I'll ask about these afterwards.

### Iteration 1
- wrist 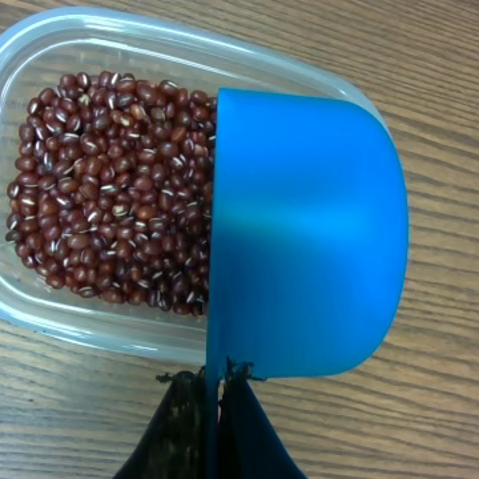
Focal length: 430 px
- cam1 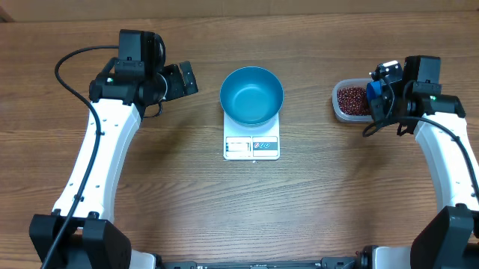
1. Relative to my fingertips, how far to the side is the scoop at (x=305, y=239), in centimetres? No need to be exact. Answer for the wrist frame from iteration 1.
Right by 2 cm.

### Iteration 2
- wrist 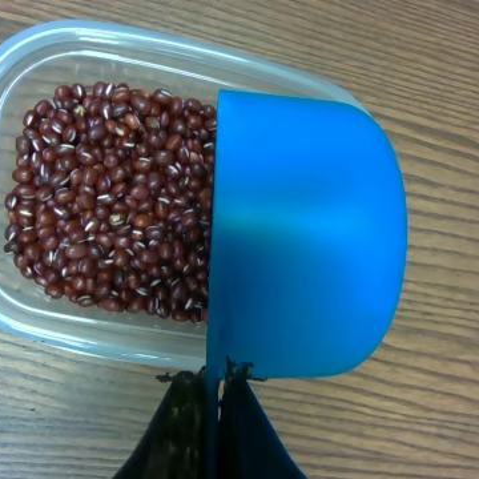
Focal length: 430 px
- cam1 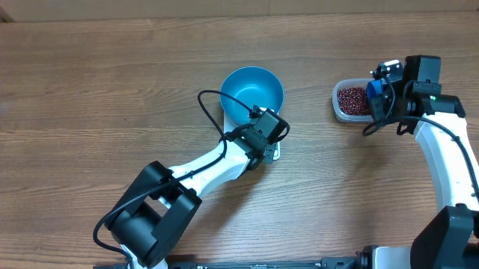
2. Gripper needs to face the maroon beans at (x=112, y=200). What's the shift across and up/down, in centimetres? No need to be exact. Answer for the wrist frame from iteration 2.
Left by 4 cm, up by 1 cm.
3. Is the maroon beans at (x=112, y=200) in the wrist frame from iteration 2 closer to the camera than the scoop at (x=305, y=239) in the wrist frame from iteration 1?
Nope.
